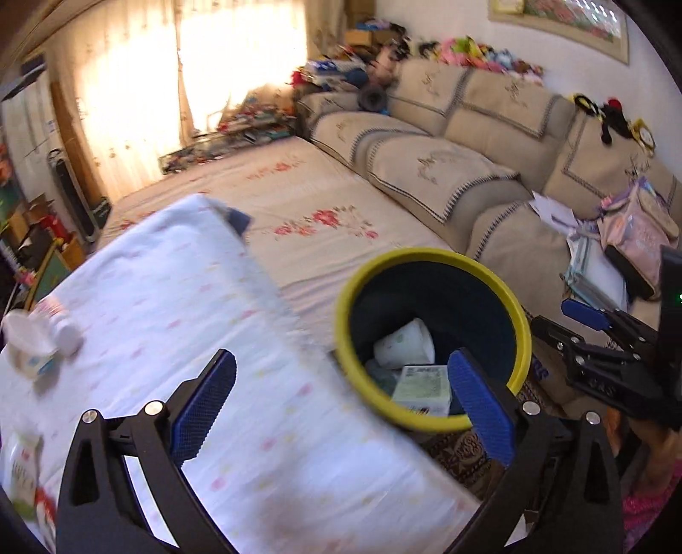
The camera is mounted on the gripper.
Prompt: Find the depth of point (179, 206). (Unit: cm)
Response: approx. 30.3 centimeters

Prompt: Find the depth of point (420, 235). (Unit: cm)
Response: approx. 109.0 centimeters

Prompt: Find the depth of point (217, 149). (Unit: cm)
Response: approx. 189.6 centimeters

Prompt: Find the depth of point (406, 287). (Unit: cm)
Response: approx. 35.0 centimeters

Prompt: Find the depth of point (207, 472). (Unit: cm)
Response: approx. 12.6 centimeters

